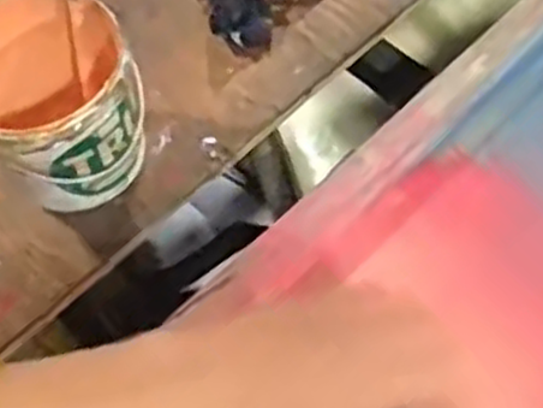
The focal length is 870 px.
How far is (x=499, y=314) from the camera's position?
24.06 inches

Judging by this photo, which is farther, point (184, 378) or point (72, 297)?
point (72, 297)

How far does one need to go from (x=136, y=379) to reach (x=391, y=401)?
123mm

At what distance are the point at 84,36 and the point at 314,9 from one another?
217 mm

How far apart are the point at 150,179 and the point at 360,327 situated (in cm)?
30.0

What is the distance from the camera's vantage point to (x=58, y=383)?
1.290 feet

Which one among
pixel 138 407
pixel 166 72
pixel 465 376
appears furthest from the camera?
pixel 166 72

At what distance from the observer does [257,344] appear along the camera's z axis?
419 millimetres

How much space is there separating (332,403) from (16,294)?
0.313 m

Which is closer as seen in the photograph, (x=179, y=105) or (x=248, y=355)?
(x=248, y=355)

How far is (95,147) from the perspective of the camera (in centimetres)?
61.4

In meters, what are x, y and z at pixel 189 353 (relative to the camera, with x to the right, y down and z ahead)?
(-0.038, 0.069, 0.412)

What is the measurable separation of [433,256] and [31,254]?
0.298 metres

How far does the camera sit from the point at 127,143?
0.640 metres

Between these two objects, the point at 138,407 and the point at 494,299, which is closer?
the point at 138,407

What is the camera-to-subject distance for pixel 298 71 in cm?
72.5

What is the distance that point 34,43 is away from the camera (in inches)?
26.20

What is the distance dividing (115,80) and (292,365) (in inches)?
9.89

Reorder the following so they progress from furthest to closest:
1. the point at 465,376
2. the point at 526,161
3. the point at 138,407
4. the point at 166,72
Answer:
the point at 166,72 → the point at 526,161 → the point at 465,376 → the point at 138,407

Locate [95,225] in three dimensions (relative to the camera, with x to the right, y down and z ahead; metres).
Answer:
(-0.137, 0.017, 0.681)

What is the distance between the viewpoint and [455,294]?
0.616 m

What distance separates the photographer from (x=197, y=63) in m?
0.738

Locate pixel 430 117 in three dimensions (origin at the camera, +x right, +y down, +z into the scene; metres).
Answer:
(0.120, -0.065, 0.657)
